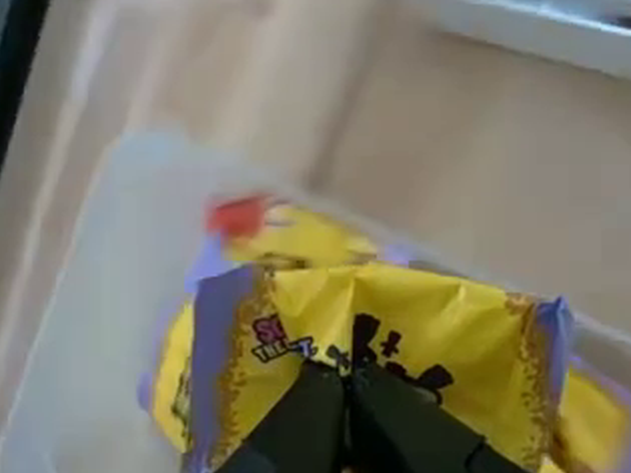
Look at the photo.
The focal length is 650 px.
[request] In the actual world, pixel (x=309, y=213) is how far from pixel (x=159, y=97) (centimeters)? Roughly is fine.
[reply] 8 cm
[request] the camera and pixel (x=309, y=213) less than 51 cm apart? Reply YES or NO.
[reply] YES
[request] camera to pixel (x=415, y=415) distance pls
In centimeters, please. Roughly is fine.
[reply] 8 cm
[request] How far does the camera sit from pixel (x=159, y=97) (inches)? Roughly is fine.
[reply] 10 in
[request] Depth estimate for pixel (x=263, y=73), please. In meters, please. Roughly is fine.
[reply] 0.24 m
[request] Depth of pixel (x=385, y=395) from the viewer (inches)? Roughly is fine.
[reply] 4 in
